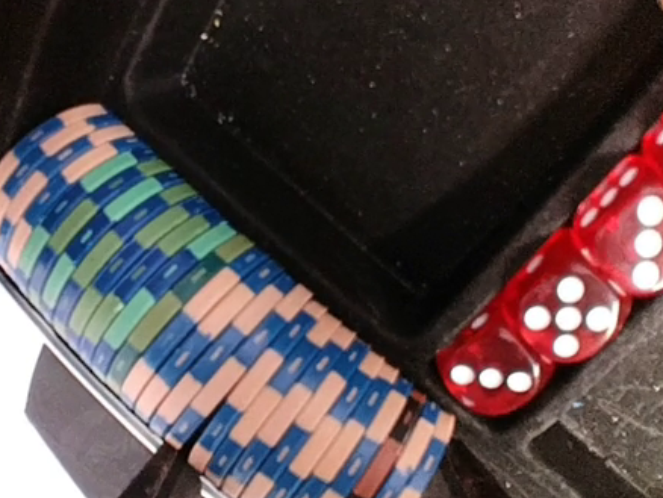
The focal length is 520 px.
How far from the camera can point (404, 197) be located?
91 millimetres

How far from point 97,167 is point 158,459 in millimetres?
51

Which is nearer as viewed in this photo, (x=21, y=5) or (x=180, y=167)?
(x=21, y=5)

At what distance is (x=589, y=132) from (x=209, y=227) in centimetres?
6.3

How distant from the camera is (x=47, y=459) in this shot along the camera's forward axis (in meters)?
0.21

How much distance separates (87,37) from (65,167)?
22 mm

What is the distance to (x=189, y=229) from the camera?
81 millimetres

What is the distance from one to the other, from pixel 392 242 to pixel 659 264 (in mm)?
48

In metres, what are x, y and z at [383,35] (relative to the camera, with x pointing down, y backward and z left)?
(-0.036, -0.081, -0.009)

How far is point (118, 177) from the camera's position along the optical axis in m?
0.08

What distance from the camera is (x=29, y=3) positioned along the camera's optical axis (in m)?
0.06

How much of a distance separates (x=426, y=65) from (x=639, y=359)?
2.66 inches

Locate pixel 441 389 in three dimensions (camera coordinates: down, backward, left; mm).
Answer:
(25, -87, -19)

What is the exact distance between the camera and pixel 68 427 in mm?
180

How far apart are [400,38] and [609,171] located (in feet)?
0.13

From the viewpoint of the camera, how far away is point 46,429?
0.19m

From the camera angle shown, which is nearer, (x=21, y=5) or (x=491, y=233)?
(x=21, y=5)

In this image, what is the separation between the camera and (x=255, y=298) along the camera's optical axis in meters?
0.08

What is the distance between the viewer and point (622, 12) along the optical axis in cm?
6.5

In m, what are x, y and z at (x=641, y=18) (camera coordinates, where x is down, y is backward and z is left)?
(-0.034, -0.065, -0.049)
